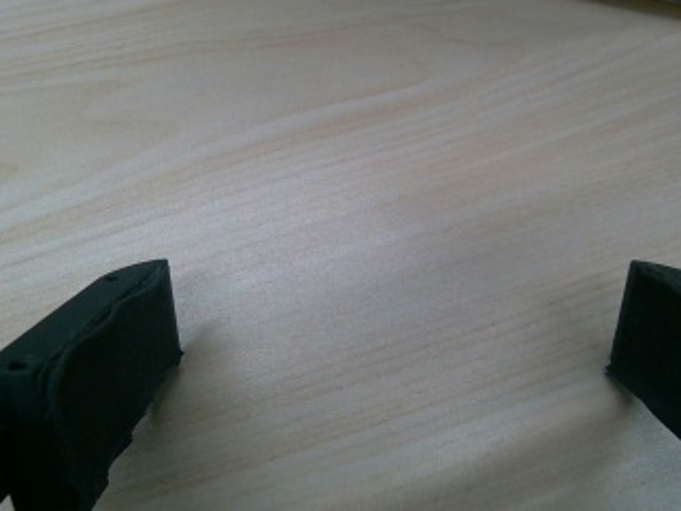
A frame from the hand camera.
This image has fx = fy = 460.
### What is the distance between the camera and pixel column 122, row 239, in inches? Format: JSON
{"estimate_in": 4.5}

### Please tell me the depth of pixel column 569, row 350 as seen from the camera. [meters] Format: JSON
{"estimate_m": 0.098}

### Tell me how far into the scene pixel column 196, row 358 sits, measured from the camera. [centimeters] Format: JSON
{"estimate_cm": 10.1}

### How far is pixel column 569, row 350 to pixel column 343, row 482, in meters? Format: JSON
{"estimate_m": 0.055}

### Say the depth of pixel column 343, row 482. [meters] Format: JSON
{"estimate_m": 0.089}

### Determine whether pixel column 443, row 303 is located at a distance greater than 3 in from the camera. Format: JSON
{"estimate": true}

